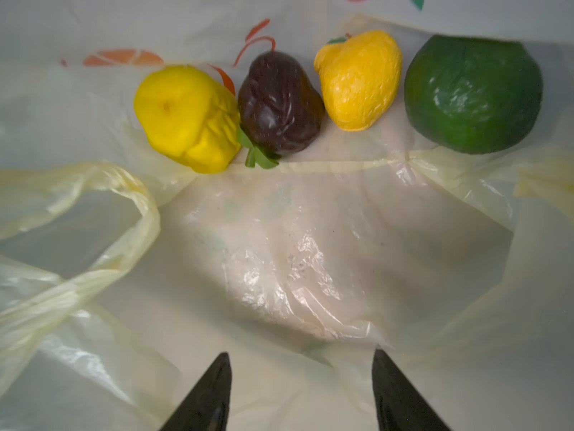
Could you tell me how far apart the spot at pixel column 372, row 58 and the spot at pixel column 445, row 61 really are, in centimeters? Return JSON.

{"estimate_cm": 3.9}

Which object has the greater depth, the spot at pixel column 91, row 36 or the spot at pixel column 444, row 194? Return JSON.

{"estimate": "spot at pixel column 91, row 36"}

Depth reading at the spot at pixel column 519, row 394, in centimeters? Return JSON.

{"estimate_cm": 14.9}

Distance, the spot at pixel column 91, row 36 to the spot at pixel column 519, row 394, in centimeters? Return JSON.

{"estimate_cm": 48.9}

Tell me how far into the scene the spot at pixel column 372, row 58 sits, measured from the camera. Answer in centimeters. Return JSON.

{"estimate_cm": 14.5}

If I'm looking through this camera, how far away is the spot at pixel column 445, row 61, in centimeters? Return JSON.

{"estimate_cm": 13.4}

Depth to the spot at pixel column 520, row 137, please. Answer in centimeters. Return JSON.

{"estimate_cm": 13.3}

